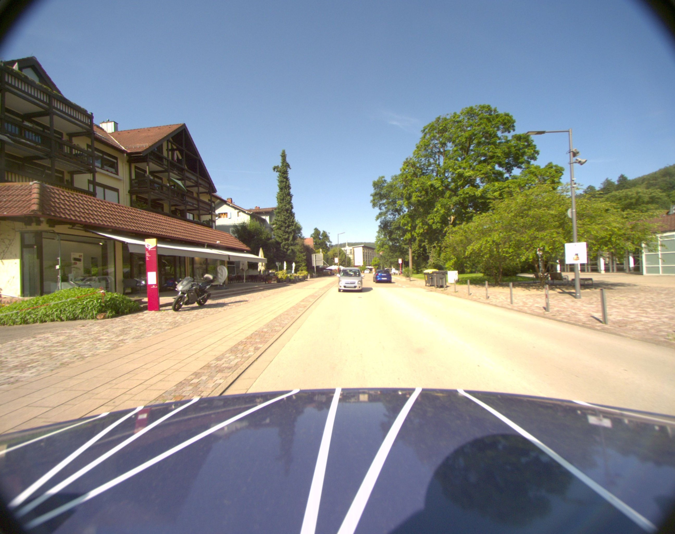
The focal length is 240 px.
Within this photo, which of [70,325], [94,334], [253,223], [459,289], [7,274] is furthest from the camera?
[253,223]

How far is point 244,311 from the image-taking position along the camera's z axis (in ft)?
30.4

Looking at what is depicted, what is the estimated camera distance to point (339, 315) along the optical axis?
28.4 feet

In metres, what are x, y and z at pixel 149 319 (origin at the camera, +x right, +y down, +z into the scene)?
(-6.22, 1.62, 7.78)

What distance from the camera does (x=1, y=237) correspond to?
28.2 feet

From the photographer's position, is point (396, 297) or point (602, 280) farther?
point (602, 280)

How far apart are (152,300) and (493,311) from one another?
14.6 meters

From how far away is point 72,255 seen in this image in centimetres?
1027

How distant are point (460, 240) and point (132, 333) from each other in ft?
62.9

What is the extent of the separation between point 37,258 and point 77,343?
6.48 meters

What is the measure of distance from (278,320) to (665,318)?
1136 cm

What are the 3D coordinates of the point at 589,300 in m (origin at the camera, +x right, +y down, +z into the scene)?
(10.70, 1.31, 10.10)

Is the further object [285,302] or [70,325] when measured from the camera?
[285,302]

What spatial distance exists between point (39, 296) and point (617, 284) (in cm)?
2817

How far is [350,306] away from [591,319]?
799 cm

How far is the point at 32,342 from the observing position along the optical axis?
17.8 feet

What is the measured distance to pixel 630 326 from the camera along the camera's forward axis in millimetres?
6248

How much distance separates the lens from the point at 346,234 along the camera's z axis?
129 feet

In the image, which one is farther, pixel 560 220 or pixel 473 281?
pixel 473 281

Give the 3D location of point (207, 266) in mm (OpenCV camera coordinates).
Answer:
(-9402, -233, 16913)

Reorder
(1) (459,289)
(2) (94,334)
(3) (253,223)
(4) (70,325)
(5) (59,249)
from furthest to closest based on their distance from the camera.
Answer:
(3) (253,223) > (1) (459,289) > (5) (59,249) > (4) (70,325) > (2) (94,334)

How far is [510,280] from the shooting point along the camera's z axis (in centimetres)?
2000

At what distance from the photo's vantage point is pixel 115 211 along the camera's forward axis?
1108 cm
